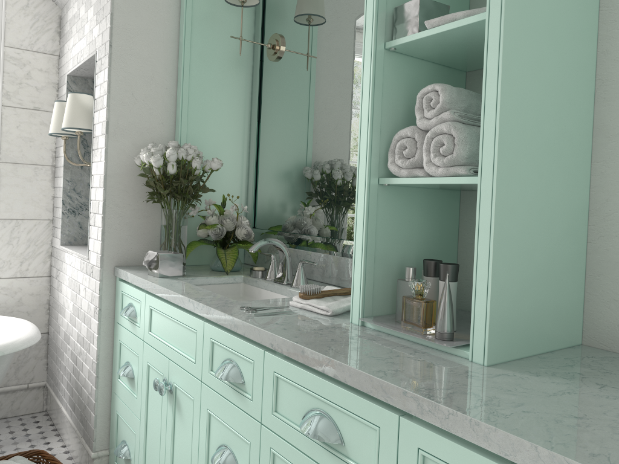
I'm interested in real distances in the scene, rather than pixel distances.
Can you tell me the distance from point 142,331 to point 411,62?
160cm

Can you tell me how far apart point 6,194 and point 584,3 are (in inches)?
134

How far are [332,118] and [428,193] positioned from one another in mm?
841

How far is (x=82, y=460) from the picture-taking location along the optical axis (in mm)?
2858

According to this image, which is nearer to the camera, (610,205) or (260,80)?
(610,205)

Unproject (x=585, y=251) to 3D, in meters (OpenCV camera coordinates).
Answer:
(0.78, 0.12, 1.51)

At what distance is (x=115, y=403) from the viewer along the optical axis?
265 cm

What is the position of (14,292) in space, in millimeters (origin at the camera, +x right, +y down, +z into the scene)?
(-1939, 544, 3524)

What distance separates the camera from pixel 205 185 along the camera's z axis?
266 centimetres

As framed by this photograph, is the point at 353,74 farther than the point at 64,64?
No

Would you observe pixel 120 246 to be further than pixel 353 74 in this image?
Yes

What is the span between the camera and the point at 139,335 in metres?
2.40

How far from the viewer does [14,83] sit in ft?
11.4

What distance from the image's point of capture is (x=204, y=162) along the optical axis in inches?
109

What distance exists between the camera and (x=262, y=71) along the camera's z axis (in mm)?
3000

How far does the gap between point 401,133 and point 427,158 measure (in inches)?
5.3

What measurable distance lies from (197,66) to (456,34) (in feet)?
5.71

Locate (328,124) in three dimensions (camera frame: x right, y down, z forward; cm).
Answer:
(9, -40, 250)

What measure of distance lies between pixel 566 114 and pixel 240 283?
1686mm

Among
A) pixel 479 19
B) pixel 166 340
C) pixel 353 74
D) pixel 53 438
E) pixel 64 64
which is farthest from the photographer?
pixel 64 64

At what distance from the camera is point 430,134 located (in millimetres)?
1468

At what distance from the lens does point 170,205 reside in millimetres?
2582

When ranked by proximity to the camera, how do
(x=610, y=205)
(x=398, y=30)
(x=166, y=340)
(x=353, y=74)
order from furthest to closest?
(x=353, y=74) > (x=166, y=340) > (x=398, y=30) > (x=610, y=205)
